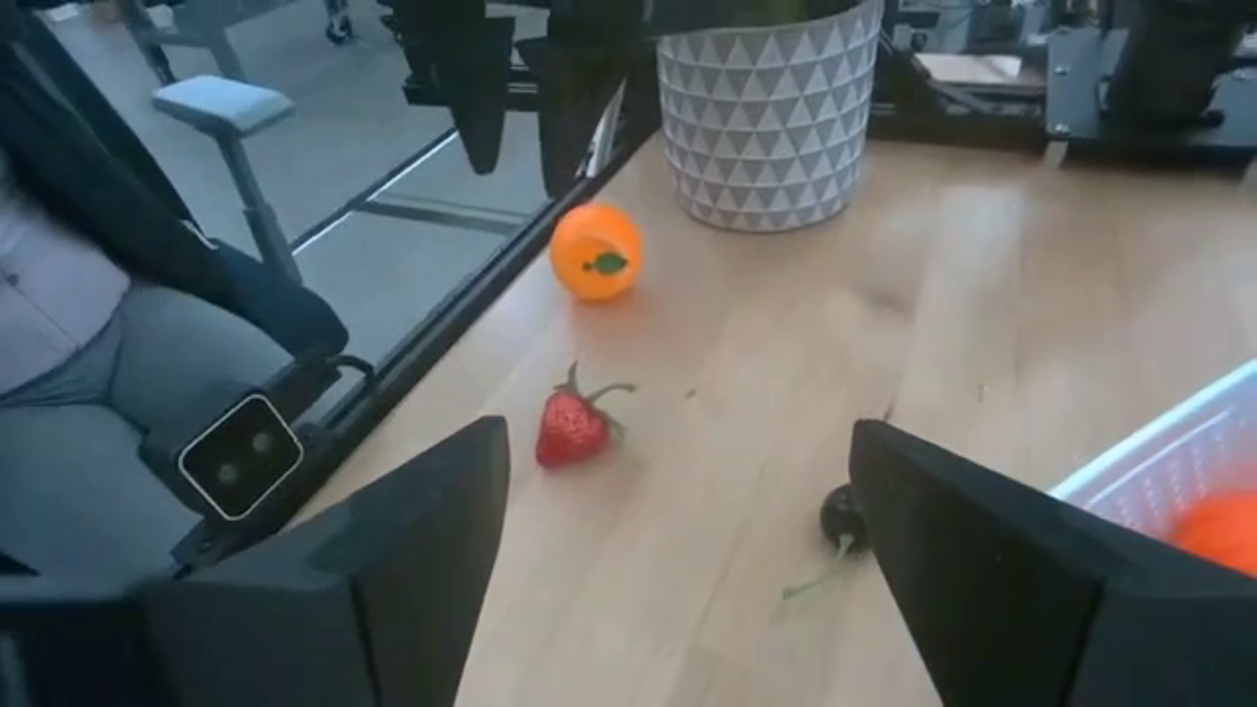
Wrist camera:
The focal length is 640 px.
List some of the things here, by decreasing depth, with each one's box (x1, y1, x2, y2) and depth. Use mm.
- white patterned pot: [658, 0, 882, 232], 365 mm
- red strawberry: [536, 361, 634, 469], 276 mm
- orange fruit: [1171, 491, 1257, 577], 196 mm
- white plastic basket: [1051, 359, 1257, 538], 173 mm

